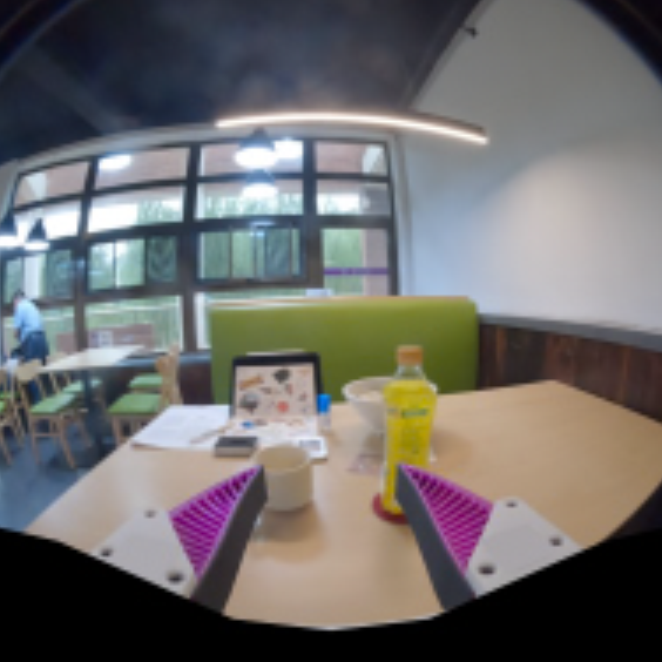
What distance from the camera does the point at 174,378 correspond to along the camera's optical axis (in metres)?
2.138

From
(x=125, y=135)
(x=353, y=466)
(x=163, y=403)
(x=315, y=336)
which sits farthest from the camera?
(x=125, y=135)

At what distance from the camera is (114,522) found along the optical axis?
0.914 ft

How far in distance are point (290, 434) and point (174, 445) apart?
0.259m

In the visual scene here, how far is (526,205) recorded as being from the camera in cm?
124.1

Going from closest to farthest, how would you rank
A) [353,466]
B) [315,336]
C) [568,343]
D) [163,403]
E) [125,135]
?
[353,466] < [568,343] < [315,336] < [163,403] < [125,135]

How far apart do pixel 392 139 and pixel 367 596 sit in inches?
147.98

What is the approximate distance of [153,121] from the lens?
2.207 metres

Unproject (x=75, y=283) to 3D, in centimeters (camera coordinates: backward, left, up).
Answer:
(-260.5, 298.3, 62.0)

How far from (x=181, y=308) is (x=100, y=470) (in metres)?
2.823

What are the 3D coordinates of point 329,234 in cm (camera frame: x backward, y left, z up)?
(-317.9, 2.0, 103.6)

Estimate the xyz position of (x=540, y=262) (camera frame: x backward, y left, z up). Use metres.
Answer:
(-1.205, -1.008, 0.350)

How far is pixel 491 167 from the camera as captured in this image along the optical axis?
57.91 inches

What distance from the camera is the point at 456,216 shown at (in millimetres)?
2009

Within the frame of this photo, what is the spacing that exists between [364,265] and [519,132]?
2283 mm

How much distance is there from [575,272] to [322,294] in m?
2.481

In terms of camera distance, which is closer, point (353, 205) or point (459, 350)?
point (459, 350)

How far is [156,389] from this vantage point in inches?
86.16

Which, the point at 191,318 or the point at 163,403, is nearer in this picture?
the point at 163,403

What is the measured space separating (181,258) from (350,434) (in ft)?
9.676

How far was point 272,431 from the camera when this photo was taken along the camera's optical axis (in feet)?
2.153

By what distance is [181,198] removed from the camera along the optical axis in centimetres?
281.5

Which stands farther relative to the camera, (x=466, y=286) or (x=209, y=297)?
(x=209, y=297)
